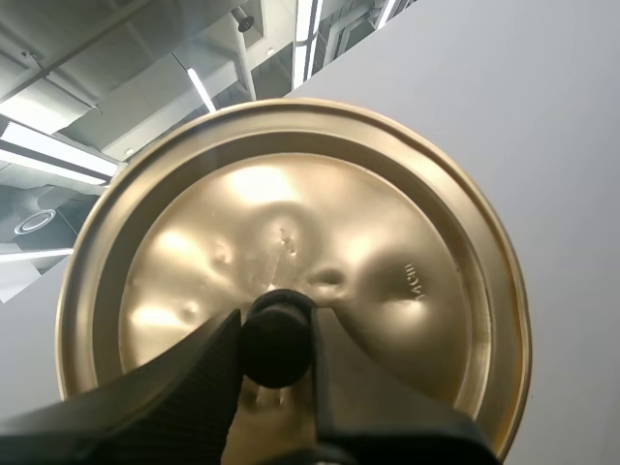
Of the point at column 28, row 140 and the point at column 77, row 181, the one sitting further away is the point at column 77, row 181.
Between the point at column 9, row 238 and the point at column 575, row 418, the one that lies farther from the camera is the point at column 9, row 238.
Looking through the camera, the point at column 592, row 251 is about 0.43 m away.
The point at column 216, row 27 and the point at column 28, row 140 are 1.17 m apart.
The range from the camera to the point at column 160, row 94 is 2.32 m.
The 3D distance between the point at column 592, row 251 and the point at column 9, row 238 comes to 2.48 m.
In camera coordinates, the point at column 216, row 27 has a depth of 2.13 m.
